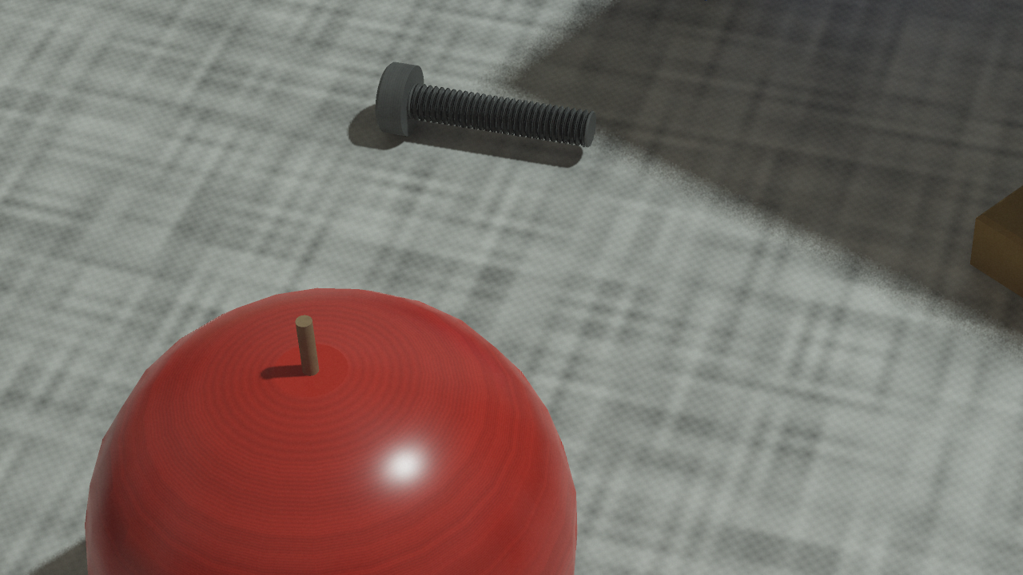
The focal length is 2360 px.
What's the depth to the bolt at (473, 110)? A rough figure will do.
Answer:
~49 cm
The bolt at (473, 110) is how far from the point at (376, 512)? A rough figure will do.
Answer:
~17 cm
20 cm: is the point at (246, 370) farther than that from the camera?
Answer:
Yes
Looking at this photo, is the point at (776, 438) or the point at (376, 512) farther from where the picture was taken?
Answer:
The point at (776, 438)
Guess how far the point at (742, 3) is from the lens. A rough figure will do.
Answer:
~53 cm
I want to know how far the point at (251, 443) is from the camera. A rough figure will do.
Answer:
~34 cm
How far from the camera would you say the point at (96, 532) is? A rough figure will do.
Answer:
~36 cm
